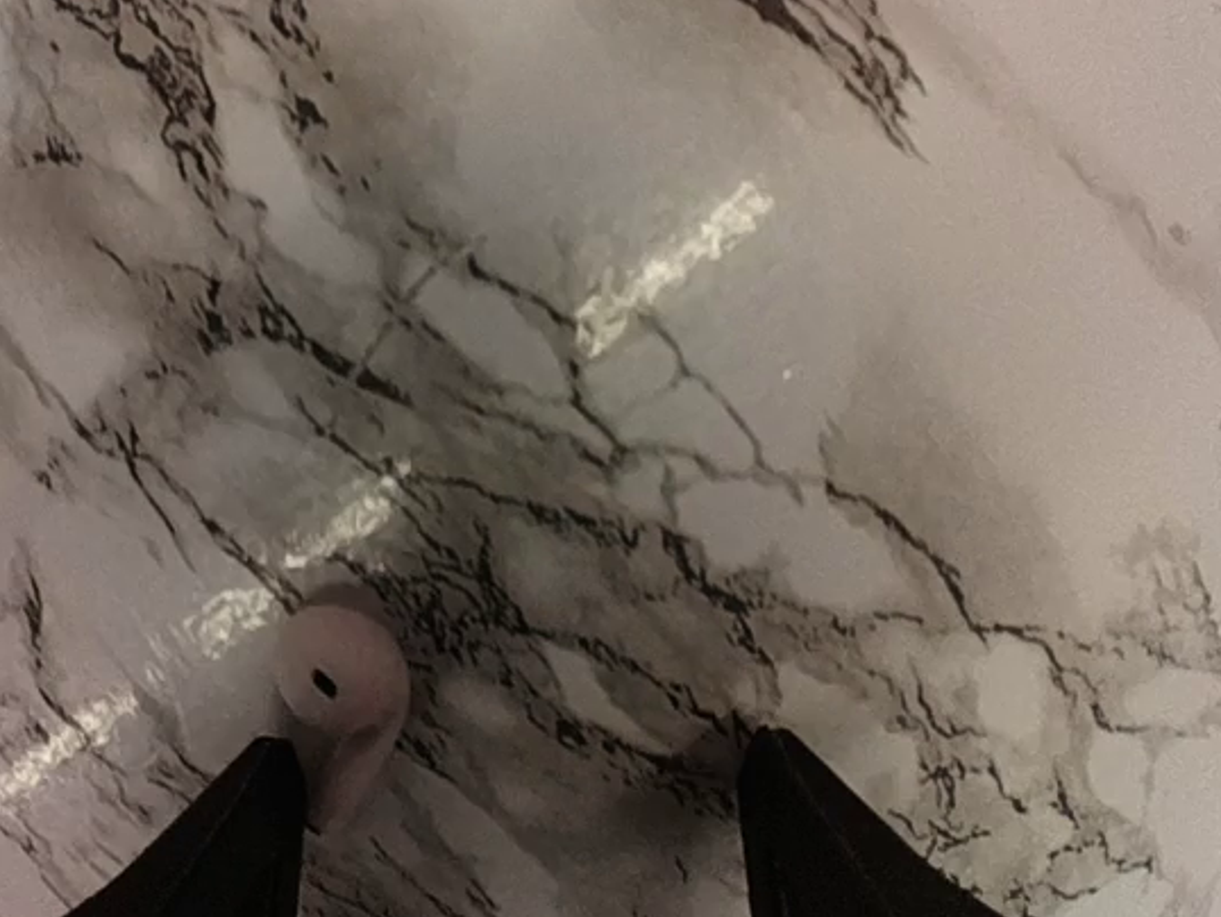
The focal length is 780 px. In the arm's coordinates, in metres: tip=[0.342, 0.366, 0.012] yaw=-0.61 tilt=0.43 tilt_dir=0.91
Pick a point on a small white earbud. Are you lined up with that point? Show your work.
Small white earbud: at (343, 682)
Going straight down, the gripper lands at: (527, 773)
Error right in the image ≈ -0.023 m
Error up in the image ≈ 0.014 m
Image right, in the arm's axes = (cos(yaw), sin(yaw)) = (cos(-0.61), sin(-0.61)) = (0.820, -0.573)
Image up, in the arm's axes = (-sin(yaw), cos(yaw)) = (0.573, 0.820)
Move = error right × image right + error up × image up = -0.023 × (0.820, -0.573) + 0.014 × (0.573, 0.820) = (-0.011, 0.025) m
Target = tip + move = (0.342, 0.366) + (-0.011, 0.025) = (0.331, 0.391) m
Distance to move = √((-0.011)² + 0.025²) = 0.027 m
Lined up (within 0.02 m)? 0.027 ≥ 0.02, so no
